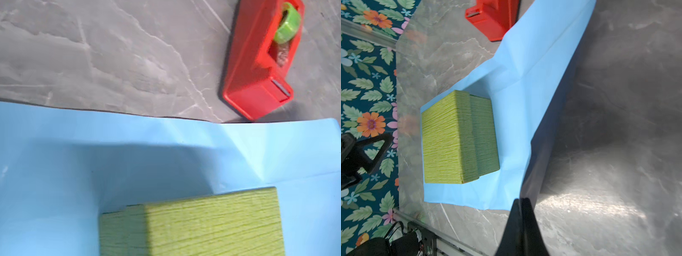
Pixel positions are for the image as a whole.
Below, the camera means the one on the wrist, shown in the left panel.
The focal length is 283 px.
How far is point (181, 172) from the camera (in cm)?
27.5
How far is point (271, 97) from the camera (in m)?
0.31
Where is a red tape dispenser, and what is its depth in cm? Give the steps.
Pixel: (262, 48)
Endpoints: (231, 41), (296, 50)
Span in pixels = sqrt((296 - 231)**2 + (50 - 41)**2) = 66 px
Actual span ~ 7.8 cm
Depth = focal length * actual span / span in pixels = 283 * 7.8 / 66 = 33.4 cm
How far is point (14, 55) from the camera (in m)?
0.19
